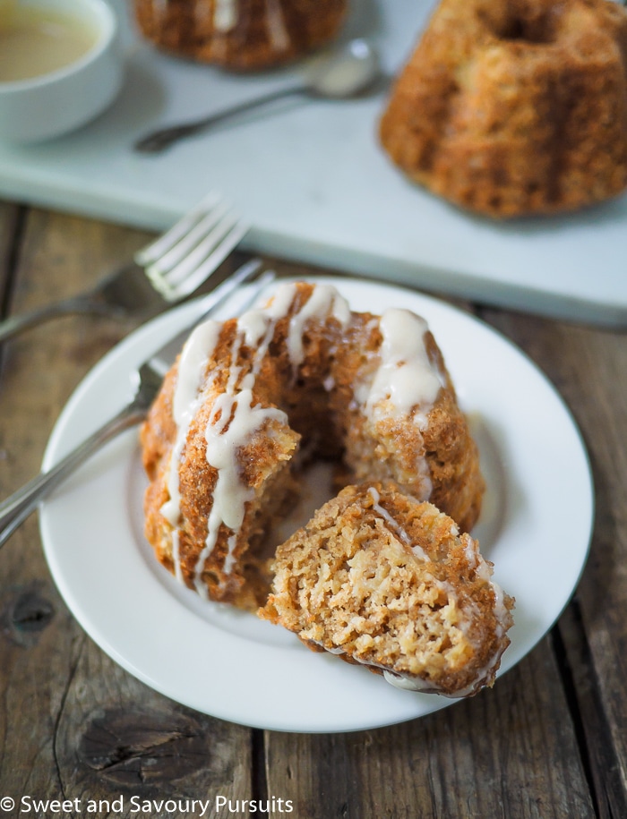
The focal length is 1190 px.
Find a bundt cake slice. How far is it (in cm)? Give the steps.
Pixel: (393, 592)
Opposite edges: (291, 537), (502, 652)
Span in pixels = √((502 - 291)² + (652 - 537)²) = 240 px
True span ≈ 6.7 cm
Distance from the camera = focal length × true span / span in pixels = 1190 × 6.7 / 240 = 33.2 cm
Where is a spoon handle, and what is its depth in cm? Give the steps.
Pixel: (209, 121)
Opposite edges: (135, 149), (305, 87)
Span in pixels = √((305 - 135)² + (149 - 87)²) = 181 px
True span ≈ 7.9 cm
Distance from the camera = focal length × true span / span in pixels = 1190 × 7.9 / 181 = 51.9 cm
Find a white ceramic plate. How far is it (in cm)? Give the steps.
Pixel: (264, 650)
Opposite edges: (67, 596), (587, 475)
Span in pixels = √((587 - 67)² + (596 - 475)²) = 534 px
True span ≈ 16.1 cm
Distance from the camera = focal length × true span / span in pixels = 1190 × 16.1 / 534 = 35.9 cm
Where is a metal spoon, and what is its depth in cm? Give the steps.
Pixel: (315, 82)
Opposite edges: (136, 149), (378, 59)
Span in pixels = √((378 - 136)² + (149 - 59)²) = 258 px
True span ≈ 11.6 cm
Distance from the camera = focal length × true span / span in pixels = 1190 × 11.6 / 258 = 53.5 cm
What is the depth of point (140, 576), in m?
0.357
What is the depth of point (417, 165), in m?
0.488
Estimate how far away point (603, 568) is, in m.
0.390
